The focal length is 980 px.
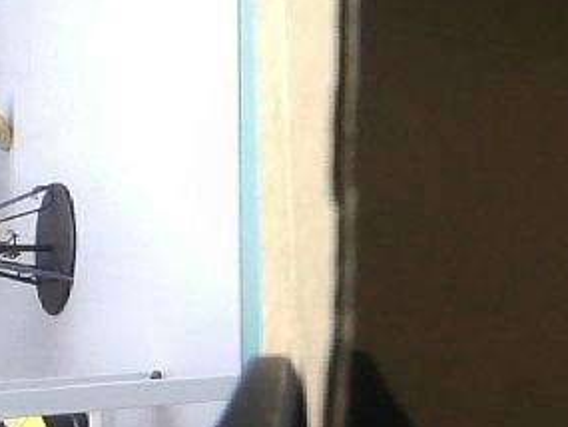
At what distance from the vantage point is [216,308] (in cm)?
215.0

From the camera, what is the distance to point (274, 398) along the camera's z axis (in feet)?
0.340

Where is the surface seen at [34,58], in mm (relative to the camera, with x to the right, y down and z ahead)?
(-827, -515, 3277)

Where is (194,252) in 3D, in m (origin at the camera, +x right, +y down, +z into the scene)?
(-0.204, 0.088, 2.255)

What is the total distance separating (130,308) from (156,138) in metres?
0.440

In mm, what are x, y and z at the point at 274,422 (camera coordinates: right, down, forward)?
(-1, 20, 98)

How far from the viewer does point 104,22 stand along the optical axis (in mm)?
2779

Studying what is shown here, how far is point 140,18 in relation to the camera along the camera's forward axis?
2581 mm

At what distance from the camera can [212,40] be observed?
87.87 inches

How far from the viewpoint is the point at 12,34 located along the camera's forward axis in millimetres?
3478

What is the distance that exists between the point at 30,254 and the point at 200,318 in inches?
43.83

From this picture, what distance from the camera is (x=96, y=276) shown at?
8.972 feet

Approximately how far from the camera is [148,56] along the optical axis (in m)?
2.521

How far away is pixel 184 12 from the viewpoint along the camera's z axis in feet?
7.734
